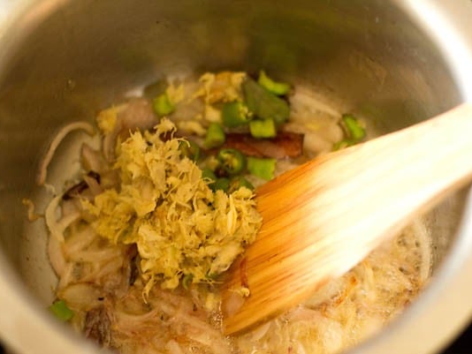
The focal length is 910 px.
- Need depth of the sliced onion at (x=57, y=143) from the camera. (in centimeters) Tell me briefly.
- About 33.4 cm from the camera.
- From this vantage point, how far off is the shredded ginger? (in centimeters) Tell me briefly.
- Roughly 31.6 cm.
